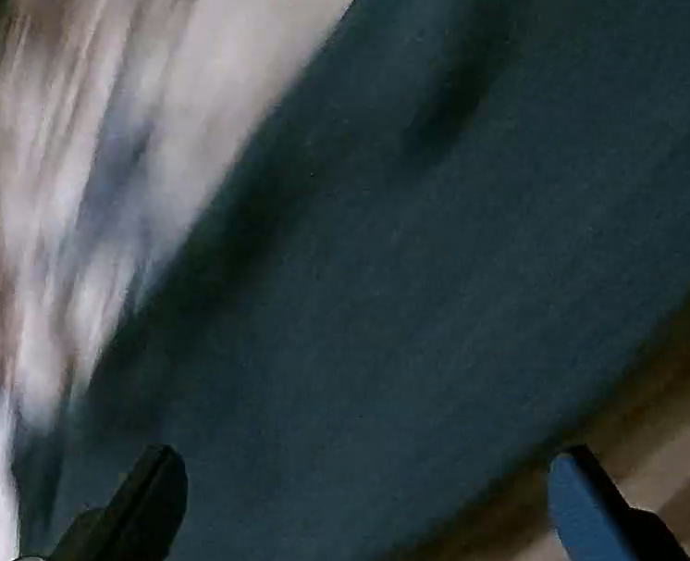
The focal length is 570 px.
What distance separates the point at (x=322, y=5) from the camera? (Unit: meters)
about 0.232m
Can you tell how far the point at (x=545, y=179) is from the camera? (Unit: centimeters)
about 17.4cm
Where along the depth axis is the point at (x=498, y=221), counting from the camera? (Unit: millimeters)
about 184mm
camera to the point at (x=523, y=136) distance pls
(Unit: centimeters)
about 17.7cm
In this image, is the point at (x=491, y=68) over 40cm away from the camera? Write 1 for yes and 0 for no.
0
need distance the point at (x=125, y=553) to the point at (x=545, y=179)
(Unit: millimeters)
about 158mm
